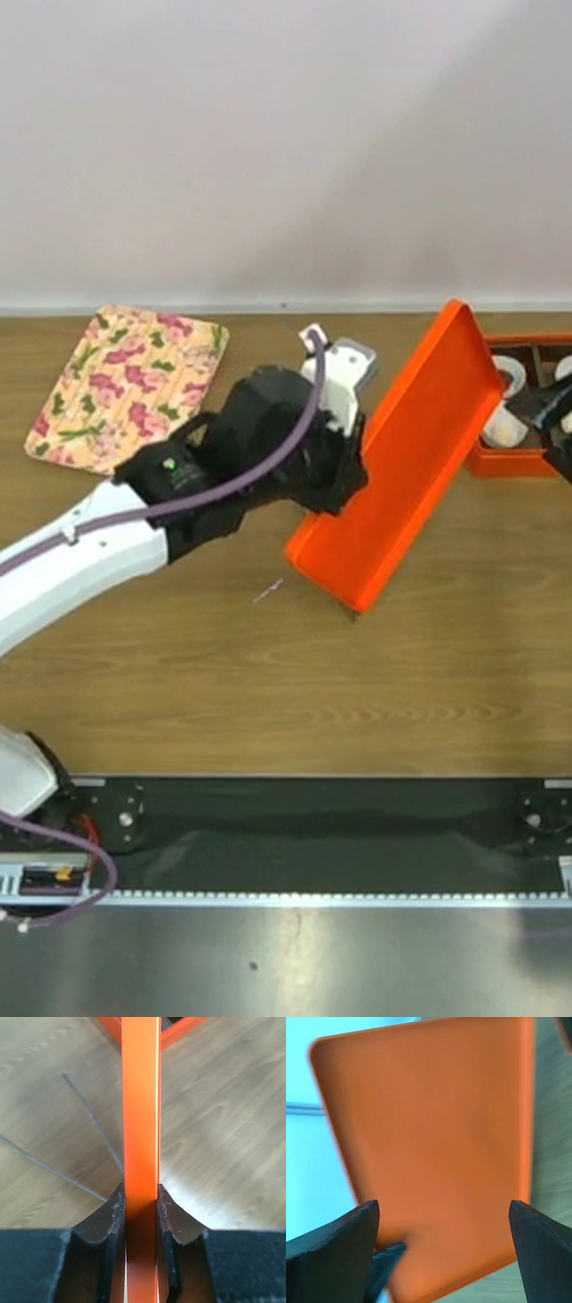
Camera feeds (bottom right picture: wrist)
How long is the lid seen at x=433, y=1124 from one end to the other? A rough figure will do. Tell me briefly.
Somewhere around 0.30 metres.

